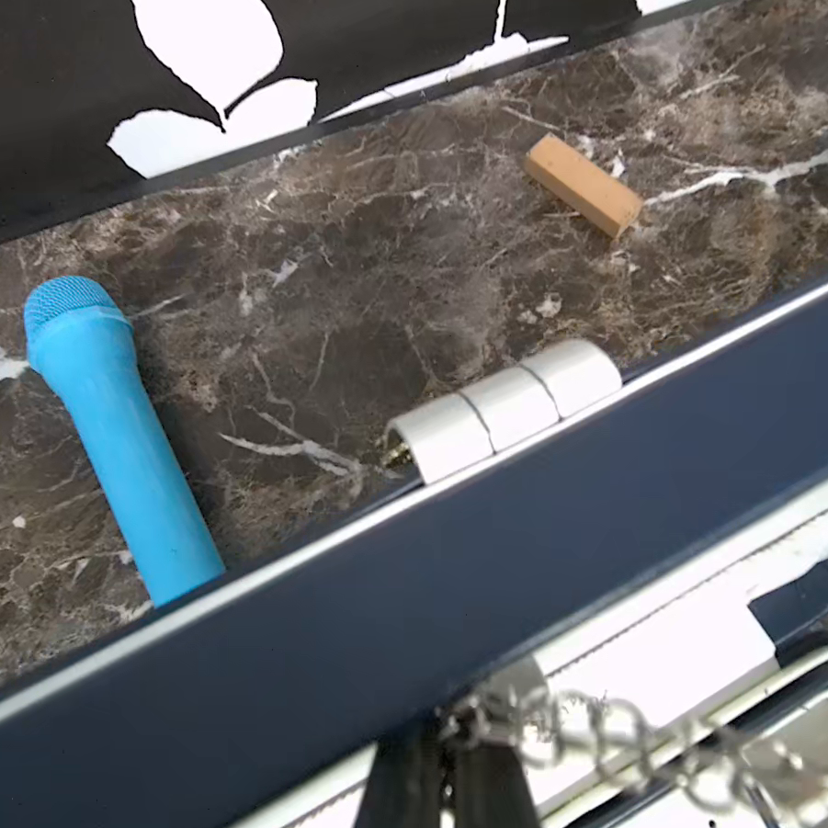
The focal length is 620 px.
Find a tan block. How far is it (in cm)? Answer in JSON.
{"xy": [584, 188], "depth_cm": 37.3}
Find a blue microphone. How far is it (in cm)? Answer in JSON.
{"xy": [125, 436], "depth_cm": 29.4}
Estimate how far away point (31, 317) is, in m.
0.309
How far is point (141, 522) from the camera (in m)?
0.278
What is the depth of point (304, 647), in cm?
7.5
